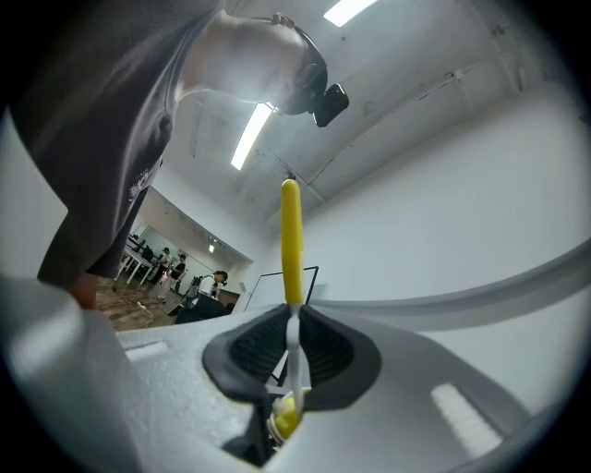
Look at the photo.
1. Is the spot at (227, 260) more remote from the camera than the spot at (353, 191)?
Yes
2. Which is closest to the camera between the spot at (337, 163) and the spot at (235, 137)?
spot at (337, 163)
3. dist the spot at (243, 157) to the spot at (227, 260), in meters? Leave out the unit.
7.30
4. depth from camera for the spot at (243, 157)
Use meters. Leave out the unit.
2.03
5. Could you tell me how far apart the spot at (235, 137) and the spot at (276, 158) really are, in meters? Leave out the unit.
1.10
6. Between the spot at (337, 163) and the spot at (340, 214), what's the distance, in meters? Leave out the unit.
0.85
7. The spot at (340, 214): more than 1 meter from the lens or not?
Yes
